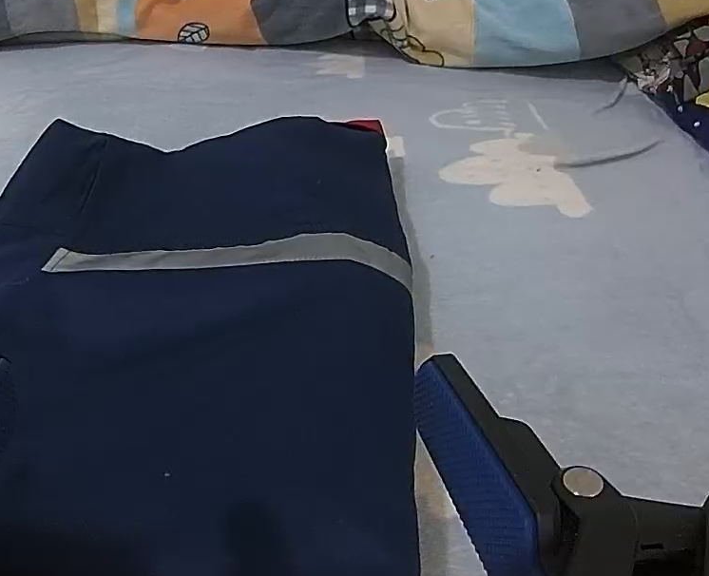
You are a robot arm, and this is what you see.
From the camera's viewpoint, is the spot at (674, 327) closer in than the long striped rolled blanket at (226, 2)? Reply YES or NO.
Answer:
YES
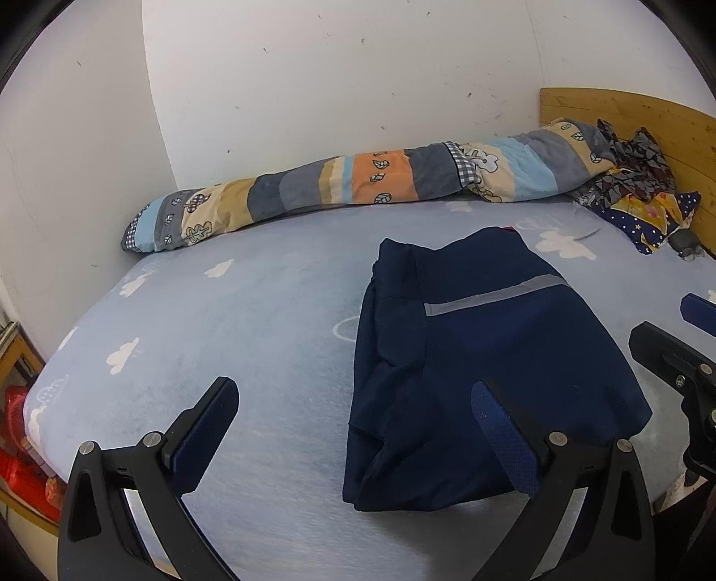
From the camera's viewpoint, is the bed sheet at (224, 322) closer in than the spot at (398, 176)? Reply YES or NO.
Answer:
YES
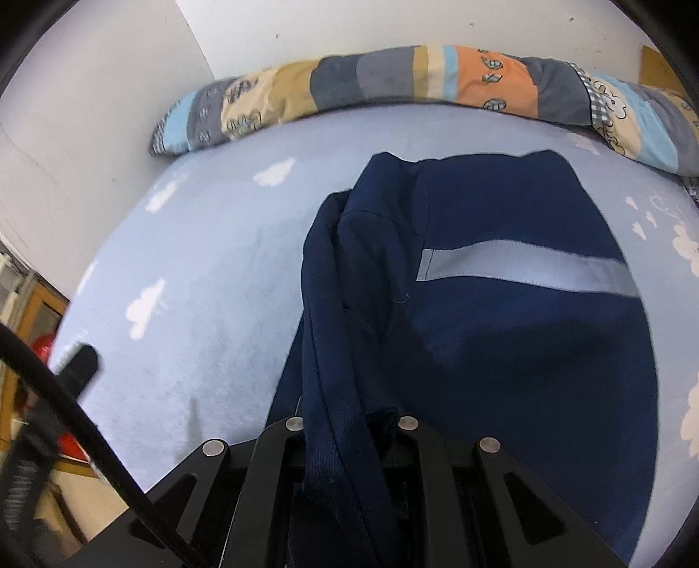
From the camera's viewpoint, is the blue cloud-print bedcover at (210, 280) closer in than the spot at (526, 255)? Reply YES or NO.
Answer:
NO
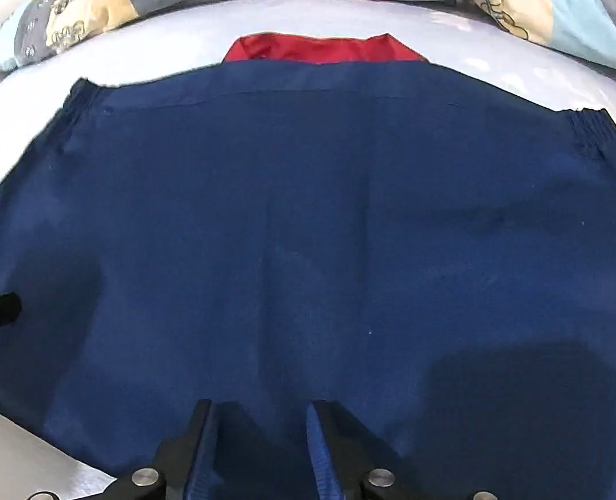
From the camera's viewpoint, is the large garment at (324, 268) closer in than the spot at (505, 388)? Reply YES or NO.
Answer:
NO
